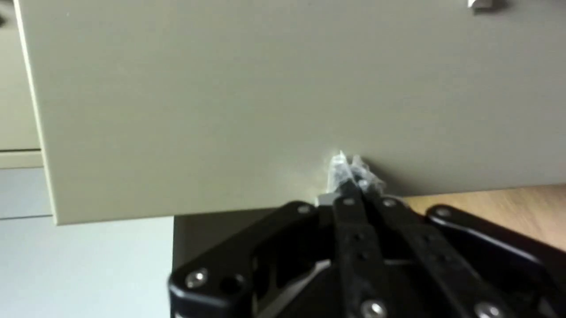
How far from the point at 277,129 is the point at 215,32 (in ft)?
0.184

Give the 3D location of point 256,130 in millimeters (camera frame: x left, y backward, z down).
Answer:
(15, -171, -16)

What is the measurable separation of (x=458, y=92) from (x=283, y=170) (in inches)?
4.07

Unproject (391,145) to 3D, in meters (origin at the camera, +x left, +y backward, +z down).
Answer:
(-0.059, -0.180, -0.008)

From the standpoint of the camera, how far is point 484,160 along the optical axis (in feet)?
0.614

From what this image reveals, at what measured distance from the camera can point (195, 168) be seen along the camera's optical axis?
17.2 centimetres

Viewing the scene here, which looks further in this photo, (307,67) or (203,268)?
(307,67)

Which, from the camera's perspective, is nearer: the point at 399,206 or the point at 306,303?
the point at 306,303

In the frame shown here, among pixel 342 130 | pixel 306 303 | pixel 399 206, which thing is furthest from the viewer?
pixel 342 130

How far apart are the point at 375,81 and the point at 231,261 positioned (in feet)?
0.398

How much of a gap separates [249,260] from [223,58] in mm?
104

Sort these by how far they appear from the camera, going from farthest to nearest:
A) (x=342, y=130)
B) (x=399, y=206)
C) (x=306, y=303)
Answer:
(x=342, y=130) → (x=399, y=206) → (x=306, y=303)

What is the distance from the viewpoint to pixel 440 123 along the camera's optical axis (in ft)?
0.587

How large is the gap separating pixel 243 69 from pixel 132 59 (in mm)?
52

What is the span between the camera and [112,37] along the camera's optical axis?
0.151 meters

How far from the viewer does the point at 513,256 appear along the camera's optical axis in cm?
9.9

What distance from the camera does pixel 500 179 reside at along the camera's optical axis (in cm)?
19.2

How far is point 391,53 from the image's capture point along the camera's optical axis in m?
0.166

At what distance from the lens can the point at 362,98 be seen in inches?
6.74

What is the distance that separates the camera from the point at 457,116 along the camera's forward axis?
17.9cm

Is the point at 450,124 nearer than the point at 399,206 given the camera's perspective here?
No

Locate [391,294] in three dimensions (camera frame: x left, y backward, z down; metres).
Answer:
(-0.024, -0.074, 0.031)

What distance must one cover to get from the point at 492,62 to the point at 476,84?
1.3cm
